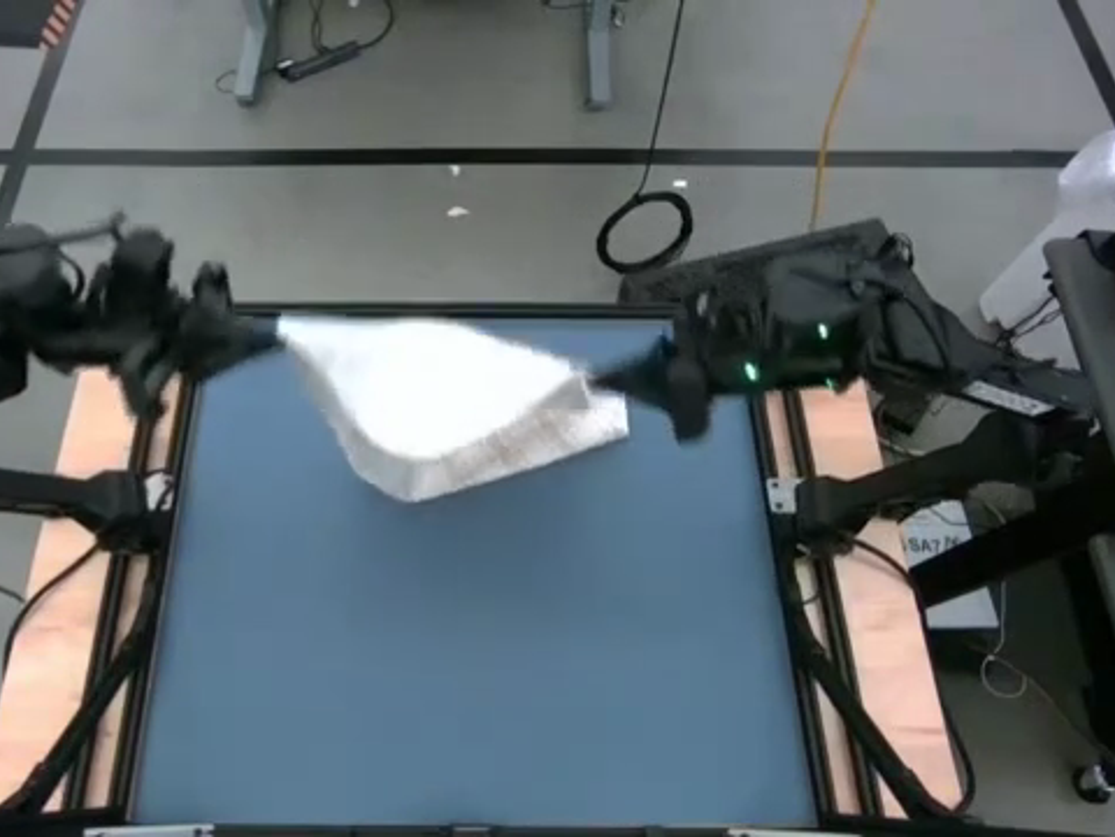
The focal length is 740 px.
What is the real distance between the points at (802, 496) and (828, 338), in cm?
44.8
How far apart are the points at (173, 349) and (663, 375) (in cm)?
38.9
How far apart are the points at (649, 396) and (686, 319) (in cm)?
9.3
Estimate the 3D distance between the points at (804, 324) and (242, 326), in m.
0.426
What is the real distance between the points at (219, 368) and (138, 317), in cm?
7.1
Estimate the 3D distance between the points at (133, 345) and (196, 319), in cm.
5.9
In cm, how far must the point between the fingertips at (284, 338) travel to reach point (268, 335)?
1.4
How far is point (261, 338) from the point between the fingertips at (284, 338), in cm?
1.9
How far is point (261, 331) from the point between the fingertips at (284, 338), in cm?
1.9
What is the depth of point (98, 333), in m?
0.580
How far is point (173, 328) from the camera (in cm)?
56.8
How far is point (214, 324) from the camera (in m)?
0.586
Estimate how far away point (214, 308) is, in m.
0.598
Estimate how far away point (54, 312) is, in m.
0.554
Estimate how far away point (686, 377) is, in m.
0.545
